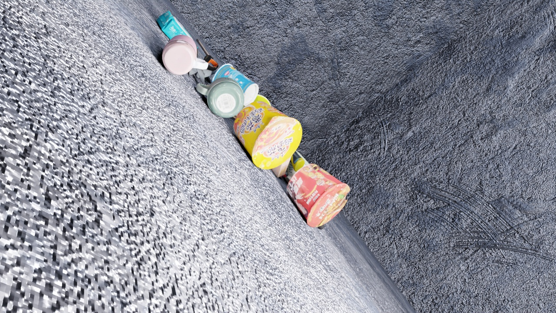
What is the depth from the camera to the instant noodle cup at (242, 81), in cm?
114.2
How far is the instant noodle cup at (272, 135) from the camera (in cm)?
92.5
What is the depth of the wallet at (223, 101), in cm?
109.7
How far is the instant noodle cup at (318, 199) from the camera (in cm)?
100.5
